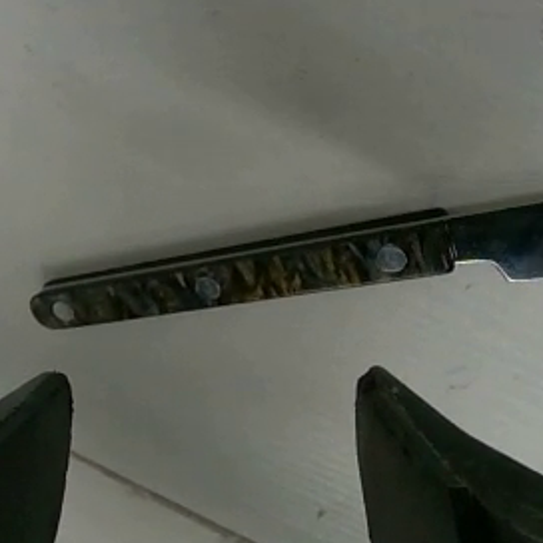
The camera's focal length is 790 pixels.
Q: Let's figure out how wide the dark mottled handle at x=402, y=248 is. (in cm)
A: 1.4cm
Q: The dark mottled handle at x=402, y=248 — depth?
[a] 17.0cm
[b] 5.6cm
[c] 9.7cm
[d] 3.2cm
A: [a] 17.0cm
